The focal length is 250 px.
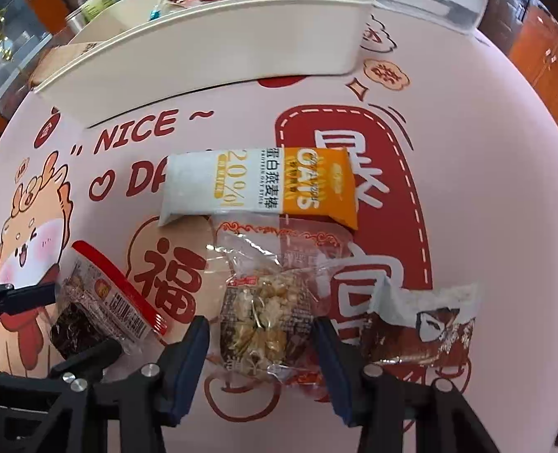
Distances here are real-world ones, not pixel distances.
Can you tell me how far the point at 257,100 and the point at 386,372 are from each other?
0.20m

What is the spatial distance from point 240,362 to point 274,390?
33 mm

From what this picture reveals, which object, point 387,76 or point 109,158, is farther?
point 387,76

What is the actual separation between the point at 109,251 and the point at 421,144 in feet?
0.81

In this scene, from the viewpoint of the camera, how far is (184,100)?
0.20m

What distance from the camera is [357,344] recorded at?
12.3cm

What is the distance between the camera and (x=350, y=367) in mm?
76

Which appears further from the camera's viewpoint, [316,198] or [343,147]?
[343,147]

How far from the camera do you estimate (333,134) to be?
17.3cm

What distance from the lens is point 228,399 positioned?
0.377 ft

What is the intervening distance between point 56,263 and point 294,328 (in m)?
0.20

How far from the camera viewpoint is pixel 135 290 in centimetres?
13.4

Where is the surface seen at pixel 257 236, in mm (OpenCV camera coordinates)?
(-13, 6, 148)

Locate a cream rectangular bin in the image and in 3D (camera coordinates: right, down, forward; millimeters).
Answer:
[219, 43], at (-42, -143, 152)

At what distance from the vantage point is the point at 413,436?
9.8 centimetres

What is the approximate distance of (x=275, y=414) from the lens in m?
0.11

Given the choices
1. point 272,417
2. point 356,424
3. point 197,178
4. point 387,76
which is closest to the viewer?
point 356,424

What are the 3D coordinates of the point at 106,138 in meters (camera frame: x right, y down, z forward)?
(-0.163, -0.092, 0.192)
